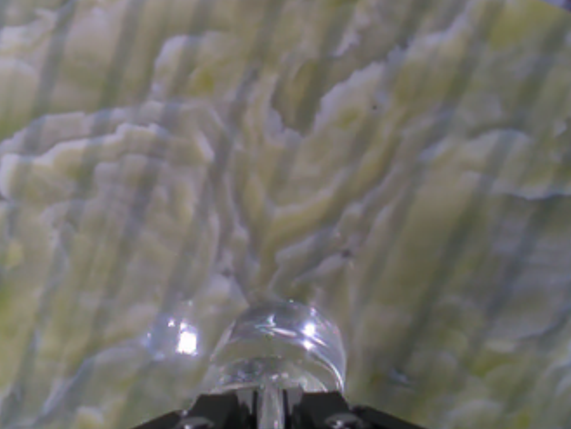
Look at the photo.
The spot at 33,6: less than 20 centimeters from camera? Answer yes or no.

No.

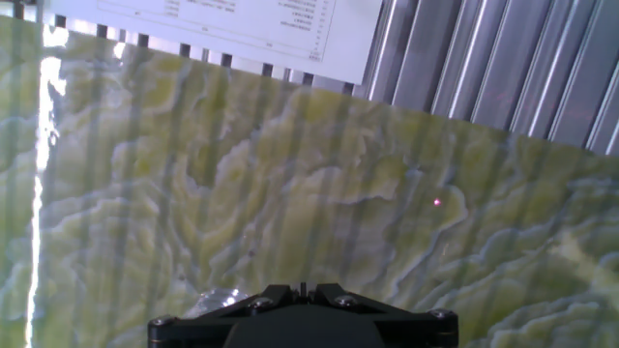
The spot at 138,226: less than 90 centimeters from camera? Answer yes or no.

Yes.

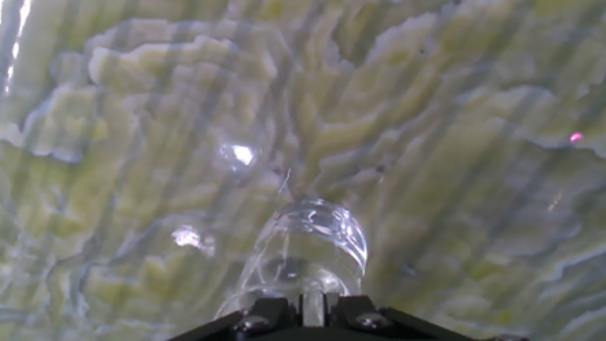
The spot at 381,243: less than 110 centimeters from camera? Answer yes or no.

Yes.

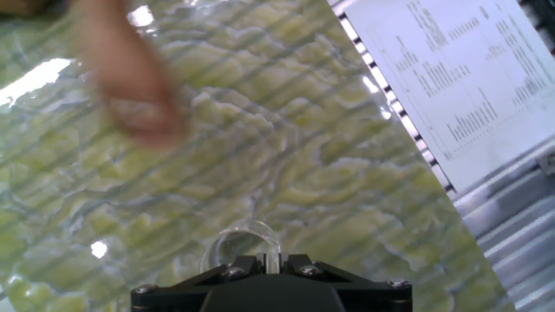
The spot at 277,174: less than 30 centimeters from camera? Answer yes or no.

No.

